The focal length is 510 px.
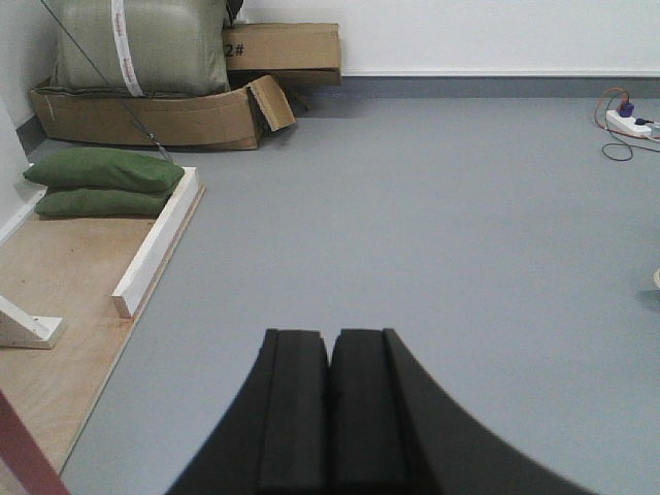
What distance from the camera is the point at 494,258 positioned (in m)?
1.555

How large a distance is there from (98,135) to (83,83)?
11.35 inches

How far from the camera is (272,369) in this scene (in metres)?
0.119

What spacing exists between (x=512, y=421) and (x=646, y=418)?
11.43 inches

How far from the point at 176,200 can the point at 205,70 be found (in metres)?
0.574

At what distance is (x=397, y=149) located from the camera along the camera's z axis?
2136 mm

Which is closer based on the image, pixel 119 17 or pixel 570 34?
pixel 119 17

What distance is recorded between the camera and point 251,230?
1.697 m

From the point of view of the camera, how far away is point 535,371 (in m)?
1.214

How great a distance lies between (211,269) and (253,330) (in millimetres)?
293

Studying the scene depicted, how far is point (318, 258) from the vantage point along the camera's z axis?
5.165 feet

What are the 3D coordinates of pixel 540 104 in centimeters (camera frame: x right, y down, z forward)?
(100.4, -60.0, 245.4)

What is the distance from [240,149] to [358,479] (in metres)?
2.134

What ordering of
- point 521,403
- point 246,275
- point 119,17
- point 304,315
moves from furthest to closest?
point 119,17
point 246,275
point 304,315
point 521,403

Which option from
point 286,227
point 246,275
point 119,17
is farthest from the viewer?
point 119,17

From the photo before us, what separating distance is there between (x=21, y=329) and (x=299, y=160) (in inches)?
45.69

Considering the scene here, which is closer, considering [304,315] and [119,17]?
[304,315]

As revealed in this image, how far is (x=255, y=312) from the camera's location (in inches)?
54.77

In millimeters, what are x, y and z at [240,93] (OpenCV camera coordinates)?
(-350, -538, 2007)

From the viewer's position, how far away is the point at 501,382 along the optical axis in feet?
3.911

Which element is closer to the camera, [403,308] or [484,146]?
[403,308]

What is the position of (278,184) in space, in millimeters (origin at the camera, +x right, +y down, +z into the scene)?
(-194, -176, 1933)

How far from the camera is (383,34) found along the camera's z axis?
2409 millimetres
